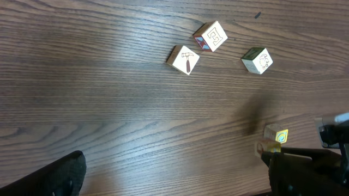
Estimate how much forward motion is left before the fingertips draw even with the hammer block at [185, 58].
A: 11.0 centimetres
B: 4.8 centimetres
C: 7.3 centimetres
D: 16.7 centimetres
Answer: D: 16.7 centimetres
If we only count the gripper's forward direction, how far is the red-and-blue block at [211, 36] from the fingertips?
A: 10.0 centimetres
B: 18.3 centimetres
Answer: B: 18.3 centimetres
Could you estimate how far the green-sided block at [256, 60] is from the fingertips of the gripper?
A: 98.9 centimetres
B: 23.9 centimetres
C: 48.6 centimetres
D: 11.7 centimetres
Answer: B: 23.9 centimetres
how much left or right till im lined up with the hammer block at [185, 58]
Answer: 1.5 centimetres right
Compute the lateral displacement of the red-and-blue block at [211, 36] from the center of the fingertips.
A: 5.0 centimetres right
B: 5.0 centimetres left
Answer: A: 5.0 centimetres right
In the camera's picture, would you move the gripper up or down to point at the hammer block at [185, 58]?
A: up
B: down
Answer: A: up
